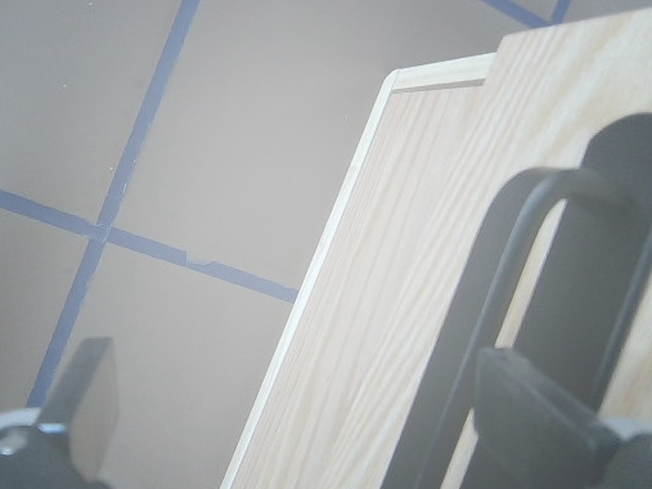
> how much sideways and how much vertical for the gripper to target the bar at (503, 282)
Go 45 millimeters right and 26 millimeters up.
